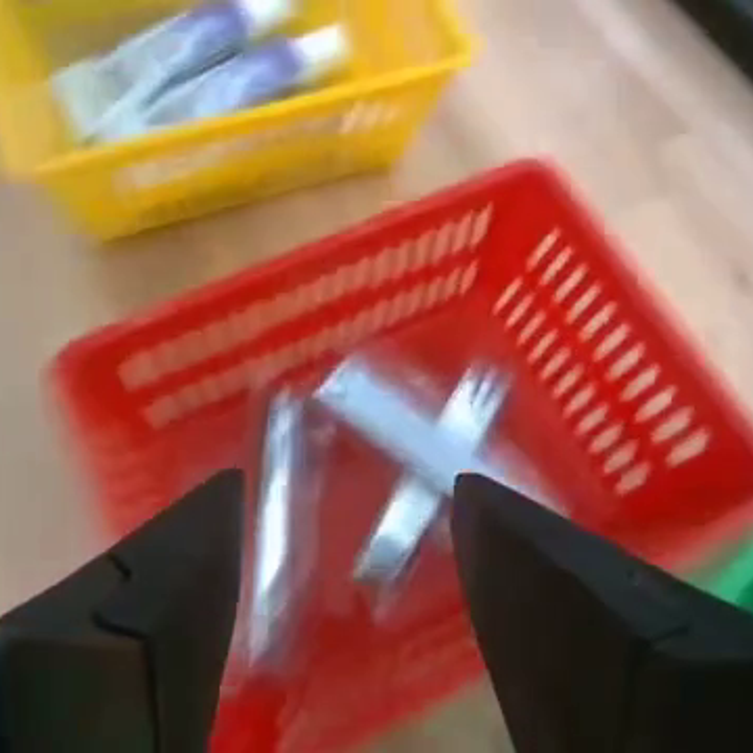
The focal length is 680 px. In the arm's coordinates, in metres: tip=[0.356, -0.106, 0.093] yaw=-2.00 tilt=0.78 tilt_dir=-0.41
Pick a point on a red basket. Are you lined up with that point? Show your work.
Red basket: pixel (586, 398)
Where the gripper would land if lowered vertically: (338, 583)
Gap right in the image ~ 0.077 m
Gap up in the image ~ 0.053 m
Image right, in the arm's axes = (cos(yaw), sin(yaw)) = (cos(-2.00), sin(-2.00)) = (-0.416, -0.909)
Image up, in the arm's axes = (-sin(yaw), cos(yaw)) = (0.909, -0.416)
Move = gap right * image right + gap up * image up = 0.077 * (-0.416, -0.909) + 0.053 * (0.909, -0.416) = (0.016, -0.092) m
New position = tip + move = (0.356, -0.106) + (0.016, -0.092) = (0.372, -0.198) m
Length of the move = sqrt(0.016**2 + (-0.092)**2) = 0.093 m
Lined up (within 0.02 m)? 0.093 >= 0.02, so no
